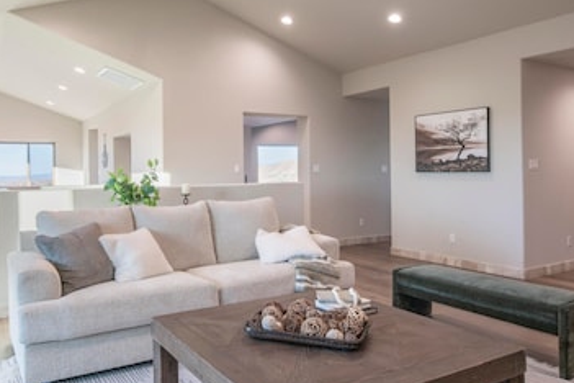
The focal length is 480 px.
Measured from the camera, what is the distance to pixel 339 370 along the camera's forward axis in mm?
1796

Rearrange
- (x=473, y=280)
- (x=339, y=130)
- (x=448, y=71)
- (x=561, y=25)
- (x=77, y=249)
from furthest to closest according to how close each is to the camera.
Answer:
(x=339, y=130) > (x=448, y=71) > (x=561, y=25) > (x=473, y=280) > (x=77, y=249)

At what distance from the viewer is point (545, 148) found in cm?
578

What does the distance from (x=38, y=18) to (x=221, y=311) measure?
15.0ft

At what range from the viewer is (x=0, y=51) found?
639 centimetres

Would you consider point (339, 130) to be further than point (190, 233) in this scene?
Yes

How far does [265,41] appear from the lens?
22.8ft

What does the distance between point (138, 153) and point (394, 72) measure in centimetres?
390

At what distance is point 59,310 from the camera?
248cm

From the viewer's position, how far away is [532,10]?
5094mm

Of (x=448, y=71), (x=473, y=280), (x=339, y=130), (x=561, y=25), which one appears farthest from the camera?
(x=339, y=130)

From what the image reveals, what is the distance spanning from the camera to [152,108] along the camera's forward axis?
21.1 ft

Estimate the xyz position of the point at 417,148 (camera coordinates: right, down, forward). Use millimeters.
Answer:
(1643, -574, 6545)

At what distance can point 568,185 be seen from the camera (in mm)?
6085

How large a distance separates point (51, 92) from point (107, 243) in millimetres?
6764

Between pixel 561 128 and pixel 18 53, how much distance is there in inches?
277

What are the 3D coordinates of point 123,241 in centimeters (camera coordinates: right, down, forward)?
(-110, 33, 307)

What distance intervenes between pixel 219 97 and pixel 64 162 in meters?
5.78

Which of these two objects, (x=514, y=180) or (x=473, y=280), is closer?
(x=473, y=280)

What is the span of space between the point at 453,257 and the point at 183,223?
12.7 feet

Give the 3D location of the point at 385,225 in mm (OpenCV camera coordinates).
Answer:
(1565, 546, 8346)

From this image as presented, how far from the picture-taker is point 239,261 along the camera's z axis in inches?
149

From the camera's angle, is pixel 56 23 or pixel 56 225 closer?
pixel 56 225
